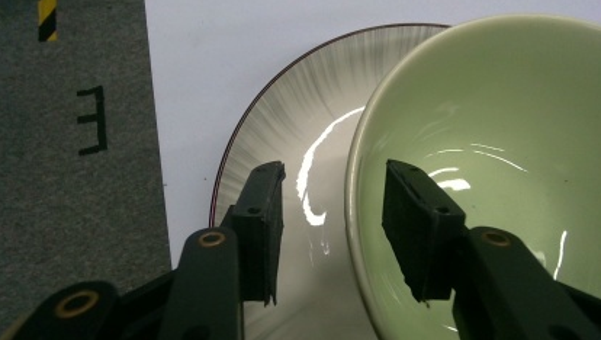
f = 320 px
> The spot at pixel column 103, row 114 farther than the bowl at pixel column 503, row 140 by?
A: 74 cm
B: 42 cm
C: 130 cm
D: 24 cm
A
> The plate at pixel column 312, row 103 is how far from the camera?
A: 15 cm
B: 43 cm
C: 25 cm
A
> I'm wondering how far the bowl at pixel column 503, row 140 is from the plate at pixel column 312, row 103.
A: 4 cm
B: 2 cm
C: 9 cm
C
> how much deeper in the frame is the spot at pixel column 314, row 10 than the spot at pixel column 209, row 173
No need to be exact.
3 cm
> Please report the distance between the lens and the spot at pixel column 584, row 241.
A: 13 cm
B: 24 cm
A
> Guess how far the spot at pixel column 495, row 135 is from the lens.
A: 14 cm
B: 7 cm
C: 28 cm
A
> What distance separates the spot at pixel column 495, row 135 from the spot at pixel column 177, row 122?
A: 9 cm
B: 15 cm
B
